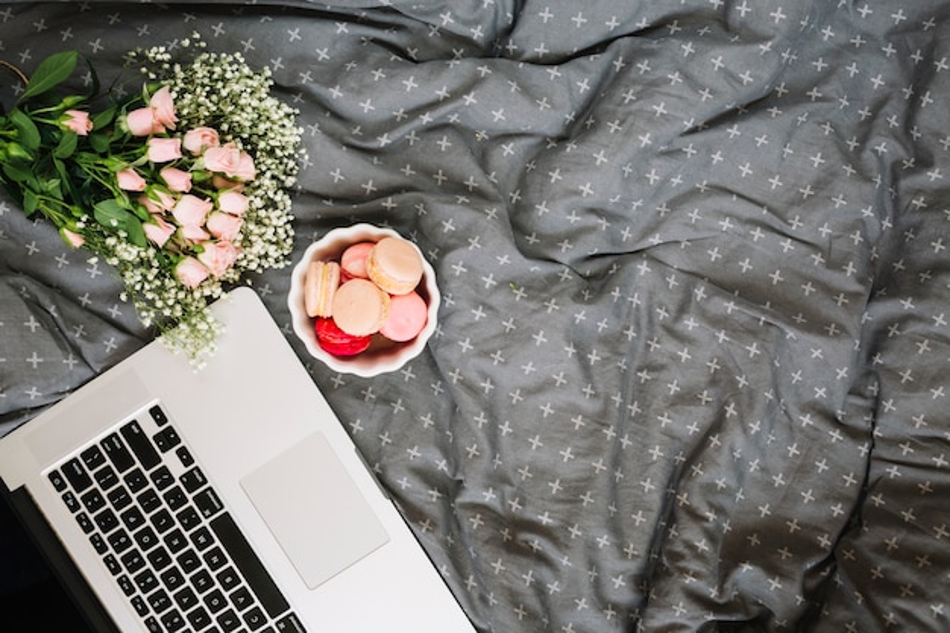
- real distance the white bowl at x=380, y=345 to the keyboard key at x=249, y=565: 20.2 centimetres
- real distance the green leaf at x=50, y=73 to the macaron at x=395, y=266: 29.2 centimetres
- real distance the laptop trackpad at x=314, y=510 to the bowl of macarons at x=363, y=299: 17.5 centimetres
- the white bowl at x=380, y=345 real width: 11.7 centimetres
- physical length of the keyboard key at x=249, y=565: 9.1 centimetres
